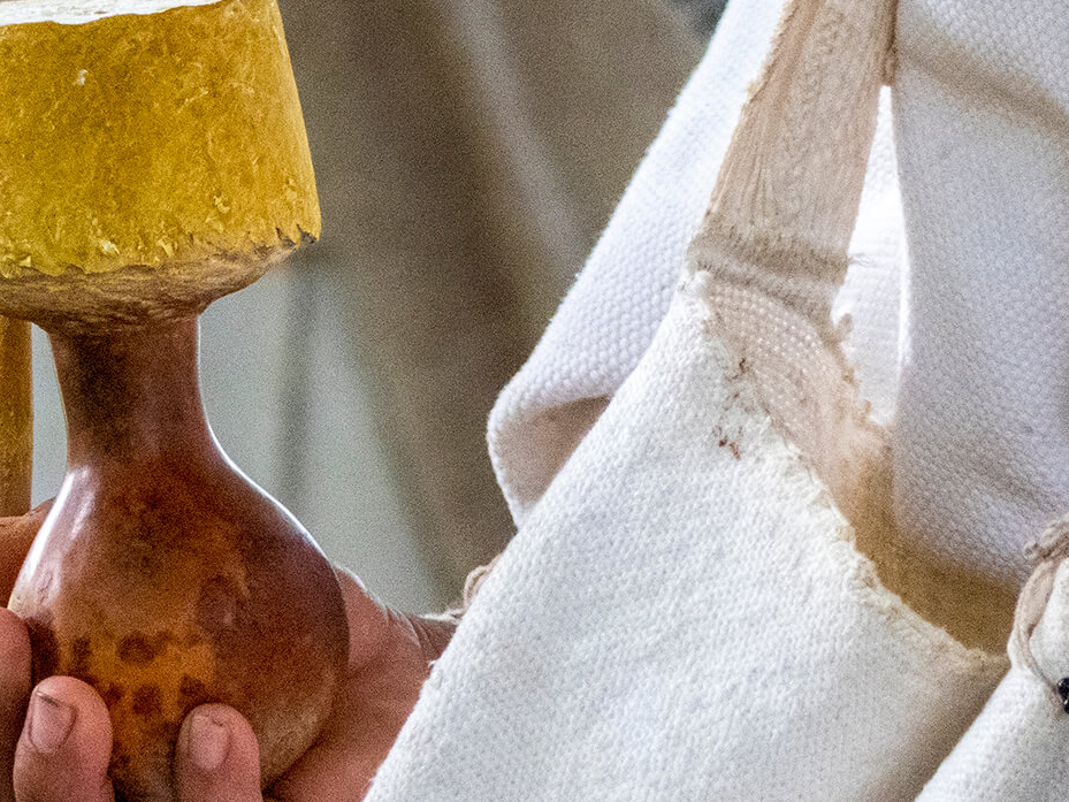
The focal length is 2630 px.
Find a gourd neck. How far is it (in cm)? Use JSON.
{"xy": [132, 394], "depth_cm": 55.1}
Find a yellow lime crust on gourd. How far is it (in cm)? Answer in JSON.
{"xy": [96, 134], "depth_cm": 50.4}
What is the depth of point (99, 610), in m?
0.529
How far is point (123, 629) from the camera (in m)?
0.527
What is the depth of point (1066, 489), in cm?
51.2
